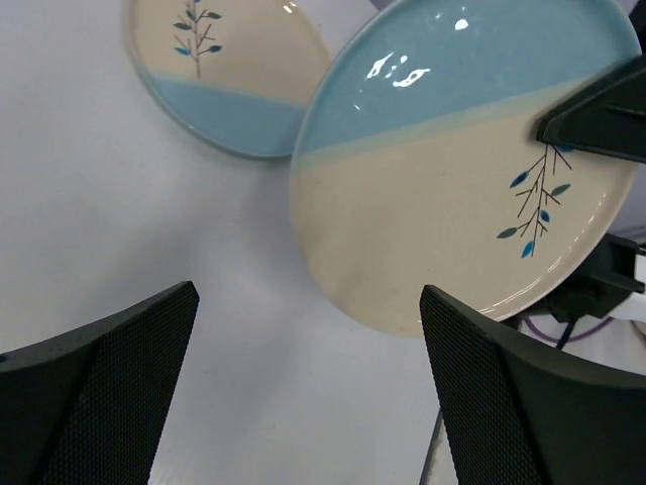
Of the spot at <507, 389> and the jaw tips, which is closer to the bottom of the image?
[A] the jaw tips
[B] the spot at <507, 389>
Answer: B
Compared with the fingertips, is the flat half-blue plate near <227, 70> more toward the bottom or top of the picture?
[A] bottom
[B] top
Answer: B
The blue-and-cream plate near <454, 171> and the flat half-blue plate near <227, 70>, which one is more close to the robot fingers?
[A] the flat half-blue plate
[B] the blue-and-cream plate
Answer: B
